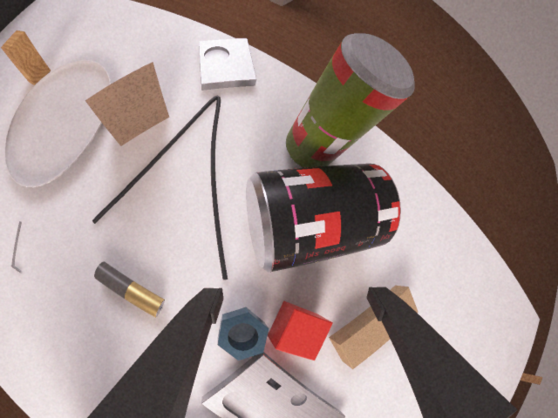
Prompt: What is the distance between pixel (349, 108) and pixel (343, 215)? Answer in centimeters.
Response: 7

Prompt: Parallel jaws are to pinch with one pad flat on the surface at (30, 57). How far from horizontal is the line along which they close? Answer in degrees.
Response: 0

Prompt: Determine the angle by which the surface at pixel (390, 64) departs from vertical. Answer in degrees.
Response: 90

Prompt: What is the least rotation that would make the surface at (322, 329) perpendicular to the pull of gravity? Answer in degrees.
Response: 0

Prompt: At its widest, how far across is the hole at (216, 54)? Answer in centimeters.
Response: 3

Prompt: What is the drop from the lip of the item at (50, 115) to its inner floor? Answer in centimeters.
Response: 1

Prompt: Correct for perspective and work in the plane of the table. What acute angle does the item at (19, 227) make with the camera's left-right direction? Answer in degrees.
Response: 77

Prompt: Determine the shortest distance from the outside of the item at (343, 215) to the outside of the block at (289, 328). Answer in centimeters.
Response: 3

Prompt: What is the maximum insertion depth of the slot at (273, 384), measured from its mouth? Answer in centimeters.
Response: 1

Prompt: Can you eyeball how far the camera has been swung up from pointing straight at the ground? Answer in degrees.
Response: 17

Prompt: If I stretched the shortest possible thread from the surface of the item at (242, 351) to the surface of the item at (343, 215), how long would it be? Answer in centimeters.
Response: 4

